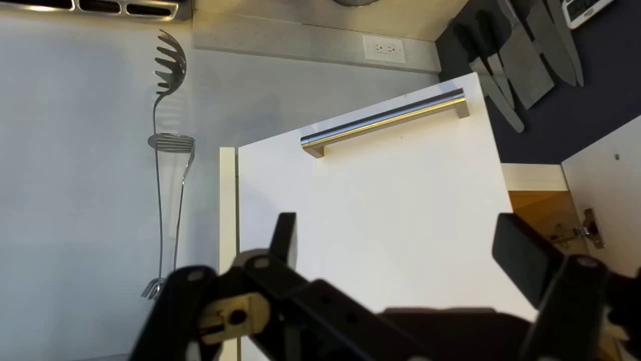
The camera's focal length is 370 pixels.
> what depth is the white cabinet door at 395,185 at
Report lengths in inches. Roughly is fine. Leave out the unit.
15
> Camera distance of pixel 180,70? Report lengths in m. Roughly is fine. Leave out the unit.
0.51
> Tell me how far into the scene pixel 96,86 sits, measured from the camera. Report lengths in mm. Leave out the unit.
831
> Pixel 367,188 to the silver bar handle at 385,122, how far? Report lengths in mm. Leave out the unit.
71
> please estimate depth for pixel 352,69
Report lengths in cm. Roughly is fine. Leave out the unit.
104
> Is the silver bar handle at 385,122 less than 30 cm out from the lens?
no
